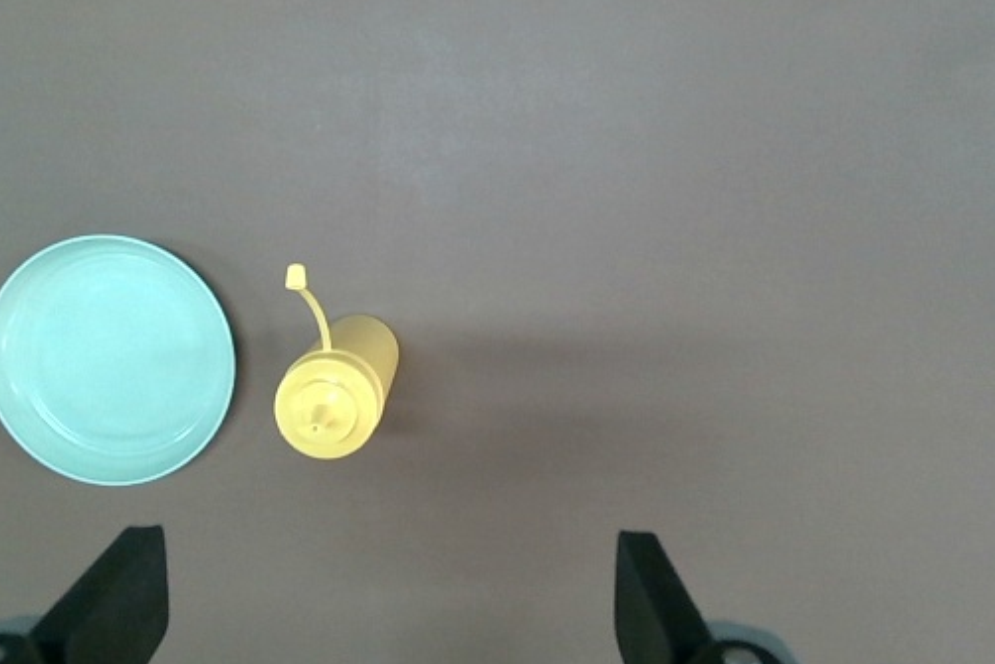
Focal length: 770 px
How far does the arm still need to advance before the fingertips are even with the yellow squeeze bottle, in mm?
271 mm

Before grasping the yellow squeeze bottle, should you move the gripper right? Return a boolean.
false

